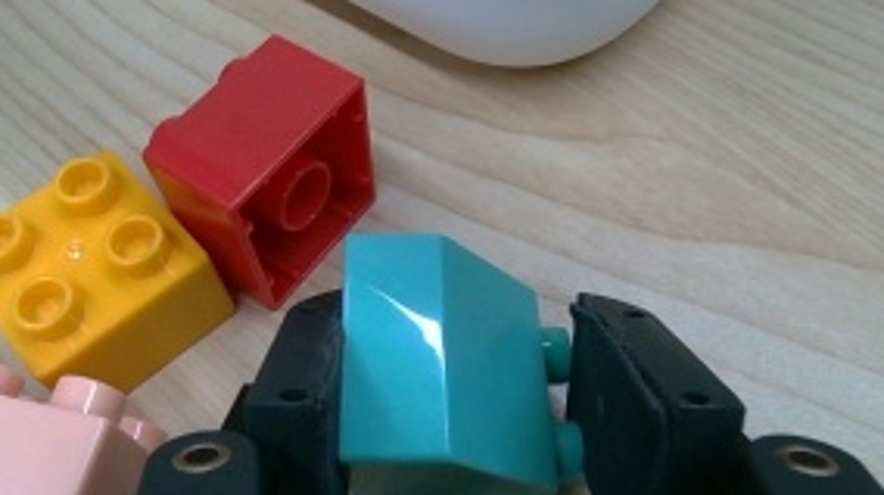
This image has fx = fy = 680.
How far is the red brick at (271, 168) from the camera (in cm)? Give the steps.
True size: about 3.6 cm
Opposite edges: (197, 235), (364, 85)
Apparent size = sqrt((364 - 197)^2 + (235 - 85)^2) = 224 px
Depth = focal length * true size / apparent size = 680 * 3.6 / 224 = 10.9 cm
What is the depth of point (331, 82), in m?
0.107
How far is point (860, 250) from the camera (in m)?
0.127
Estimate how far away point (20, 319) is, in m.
0.099
